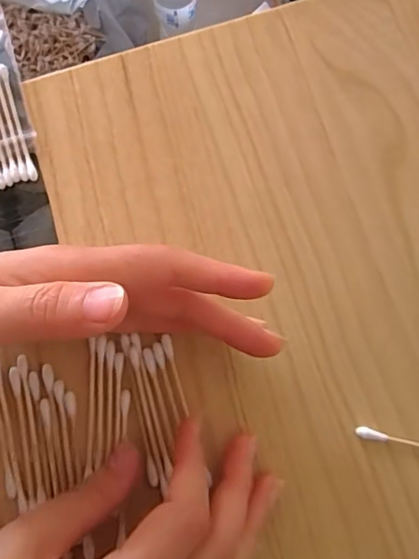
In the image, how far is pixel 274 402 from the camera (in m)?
0.262

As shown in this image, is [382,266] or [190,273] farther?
[382,266]

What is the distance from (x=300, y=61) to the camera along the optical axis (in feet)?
0.919

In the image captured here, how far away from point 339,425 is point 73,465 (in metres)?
0.127

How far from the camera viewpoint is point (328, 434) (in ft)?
0.853

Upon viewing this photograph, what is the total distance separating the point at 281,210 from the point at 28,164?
13.9 cm

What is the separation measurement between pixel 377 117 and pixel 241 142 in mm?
79

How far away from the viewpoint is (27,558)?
21.1 centimetres

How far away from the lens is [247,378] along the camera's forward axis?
26.5 centimetres

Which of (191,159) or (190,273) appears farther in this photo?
(191,159)

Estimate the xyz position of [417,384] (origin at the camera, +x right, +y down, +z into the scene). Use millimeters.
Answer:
(103, 50, 263)

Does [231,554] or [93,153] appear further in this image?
[93,153]

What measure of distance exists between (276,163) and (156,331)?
110 mm

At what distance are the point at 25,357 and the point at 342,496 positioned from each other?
165 mm

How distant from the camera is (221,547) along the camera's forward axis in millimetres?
221

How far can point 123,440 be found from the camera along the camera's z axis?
25.9 cm

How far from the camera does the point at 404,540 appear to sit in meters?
0.259

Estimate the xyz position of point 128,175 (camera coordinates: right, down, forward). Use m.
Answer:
(-0.044, -0.057, 0.273)

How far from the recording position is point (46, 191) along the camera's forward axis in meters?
0.275

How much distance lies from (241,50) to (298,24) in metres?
0.038

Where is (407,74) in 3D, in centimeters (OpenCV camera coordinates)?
(11.5, -11.9, 27.7)
